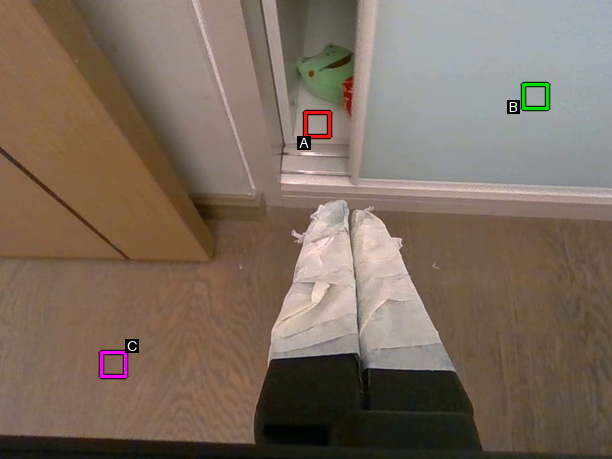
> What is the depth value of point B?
54.4 centimetres
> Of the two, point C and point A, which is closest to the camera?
point C
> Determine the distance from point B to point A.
38.8 centimetres
